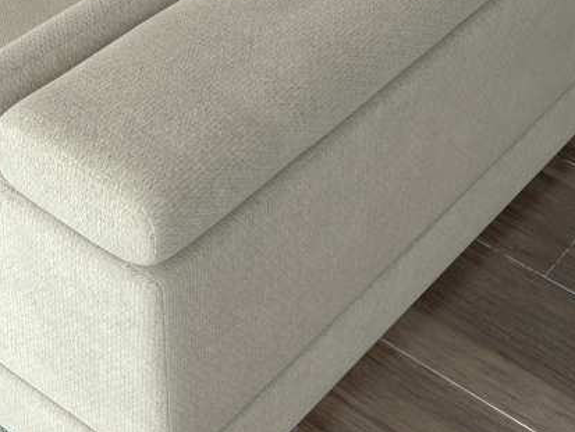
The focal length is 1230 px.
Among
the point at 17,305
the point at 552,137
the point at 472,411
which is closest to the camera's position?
the point at 17,305

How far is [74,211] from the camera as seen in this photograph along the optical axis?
1352mm

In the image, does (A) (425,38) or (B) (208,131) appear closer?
(B) (208,131)

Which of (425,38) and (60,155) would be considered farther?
(425,38)

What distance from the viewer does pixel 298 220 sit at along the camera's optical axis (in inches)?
60.1

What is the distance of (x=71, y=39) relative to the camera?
1.48 meters

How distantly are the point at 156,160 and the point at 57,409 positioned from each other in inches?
20.2

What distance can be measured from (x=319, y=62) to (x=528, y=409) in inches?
30.9

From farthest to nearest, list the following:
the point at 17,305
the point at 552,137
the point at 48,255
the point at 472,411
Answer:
the point at 552,137, the point at 472,411, the point at 17,305, the point at 48,255

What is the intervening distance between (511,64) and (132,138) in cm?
76

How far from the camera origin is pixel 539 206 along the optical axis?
2292mm

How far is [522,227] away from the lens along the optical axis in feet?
7.38

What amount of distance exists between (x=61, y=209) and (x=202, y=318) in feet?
0.68

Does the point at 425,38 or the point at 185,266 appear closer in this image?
the point at 185,266

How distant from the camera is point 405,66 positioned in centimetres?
157

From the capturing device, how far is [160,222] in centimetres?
129

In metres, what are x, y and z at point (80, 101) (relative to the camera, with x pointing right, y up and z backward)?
(-0.23, 0.13, -1.38)

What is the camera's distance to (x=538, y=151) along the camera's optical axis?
2.20 meters

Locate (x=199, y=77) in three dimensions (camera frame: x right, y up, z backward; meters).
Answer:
(-0.10, 0.16, -1.41)

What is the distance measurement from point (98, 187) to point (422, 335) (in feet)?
2.92

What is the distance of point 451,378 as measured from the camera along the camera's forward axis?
2.00m

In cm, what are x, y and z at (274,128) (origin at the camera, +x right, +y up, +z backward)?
(-1, 10, -139)

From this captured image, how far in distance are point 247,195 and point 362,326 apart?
1.81 ft
